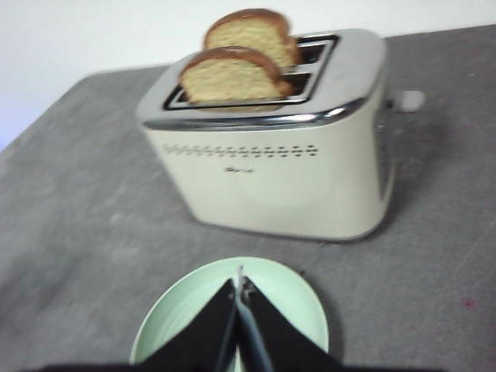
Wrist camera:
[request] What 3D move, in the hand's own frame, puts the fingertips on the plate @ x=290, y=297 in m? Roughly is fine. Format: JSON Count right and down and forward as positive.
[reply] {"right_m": 0.05, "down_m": 0.16, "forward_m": 0.24}
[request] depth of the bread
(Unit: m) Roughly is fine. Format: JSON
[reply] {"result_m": 0.37}
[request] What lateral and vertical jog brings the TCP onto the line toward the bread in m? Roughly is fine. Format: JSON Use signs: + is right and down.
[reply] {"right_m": -0.01, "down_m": -0.05}
